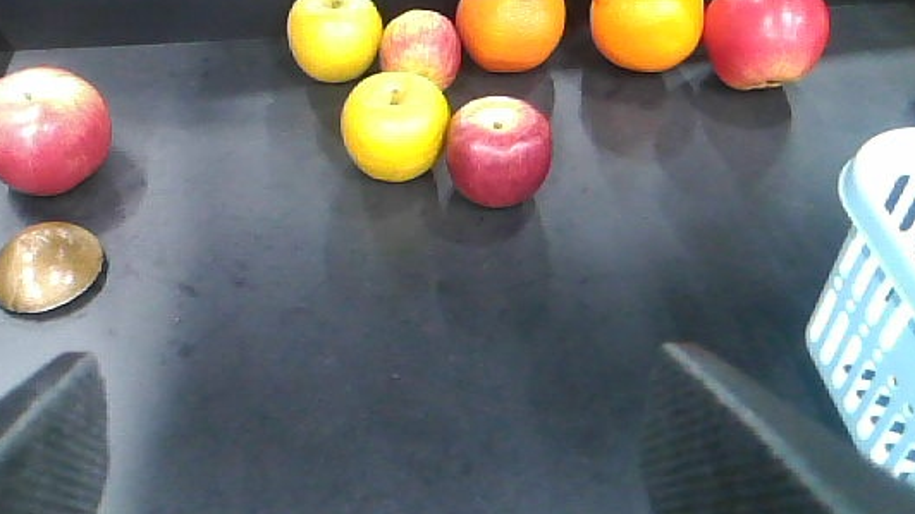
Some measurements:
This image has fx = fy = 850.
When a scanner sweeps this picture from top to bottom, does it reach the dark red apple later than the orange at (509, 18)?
Yes.
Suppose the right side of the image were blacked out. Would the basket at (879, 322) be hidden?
Yes.
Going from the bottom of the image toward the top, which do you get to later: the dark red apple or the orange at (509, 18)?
The orange.
